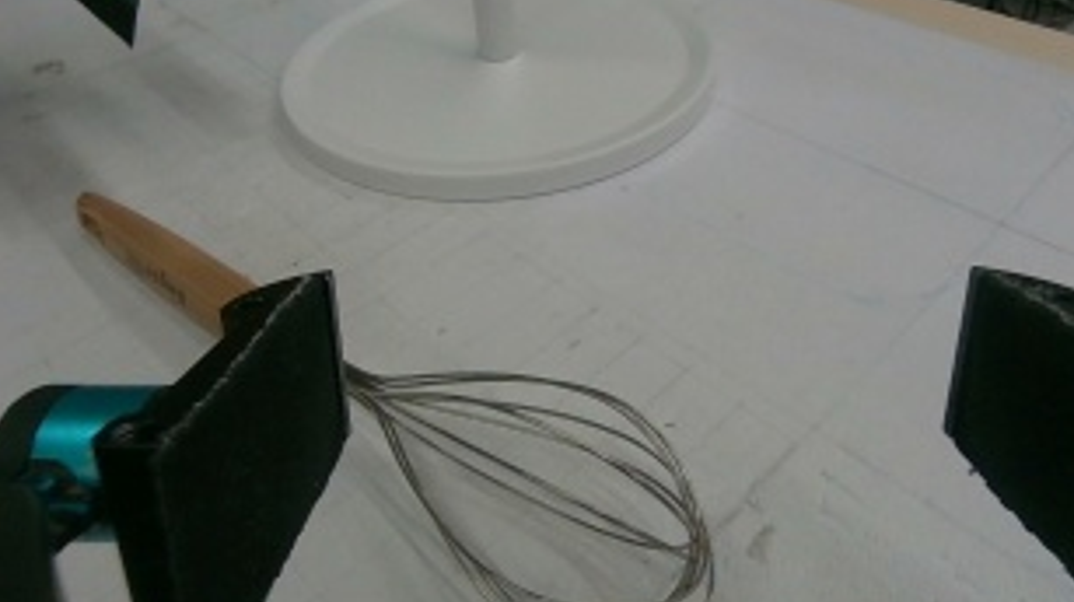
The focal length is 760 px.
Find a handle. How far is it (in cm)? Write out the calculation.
Position in the image: (155, 264)
Edges: (141, 278), (172, 232)
Apparent size = √((172 − 141)² + (278 − 232)²) = 55 px
Actual size ≈ 1.9 cm
Depth = focal length × actual size ÷ apparent size = 760 × 1.9 ÷ 55 = 26.3 cm
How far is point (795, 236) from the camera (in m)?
0.275
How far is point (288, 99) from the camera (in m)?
0.348
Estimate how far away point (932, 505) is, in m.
0.196
